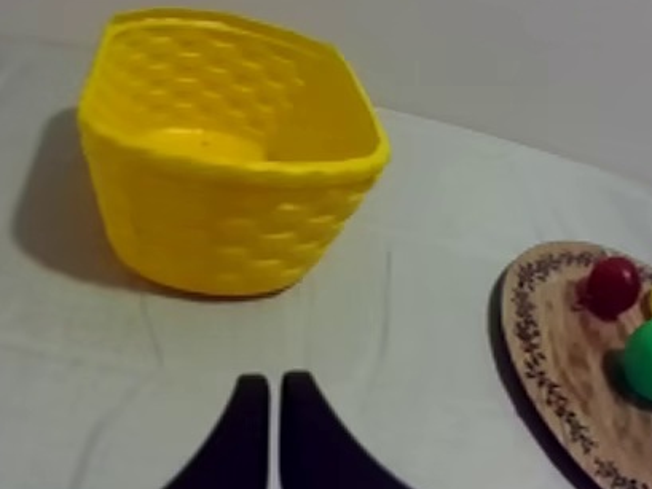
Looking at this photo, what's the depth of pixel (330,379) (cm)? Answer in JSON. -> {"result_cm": 37.7}
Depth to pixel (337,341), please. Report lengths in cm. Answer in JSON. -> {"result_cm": 40.4}
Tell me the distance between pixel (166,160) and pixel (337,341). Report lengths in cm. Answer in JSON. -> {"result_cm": 16.9}
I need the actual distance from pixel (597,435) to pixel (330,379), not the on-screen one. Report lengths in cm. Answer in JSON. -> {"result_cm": 19.6}
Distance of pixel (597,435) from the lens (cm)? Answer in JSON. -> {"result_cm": 38.9}
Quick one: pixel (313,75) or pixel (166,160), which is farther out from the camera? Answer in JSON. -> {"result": "pixel (313,75)"}
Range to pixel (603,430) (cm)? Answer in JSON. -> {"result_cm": 39.9}
